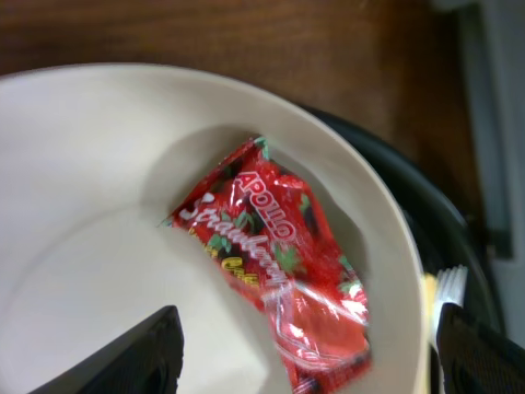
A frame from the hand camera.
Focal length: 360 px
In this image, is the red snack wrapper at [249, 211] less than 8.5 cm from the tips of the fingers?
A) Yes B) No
A
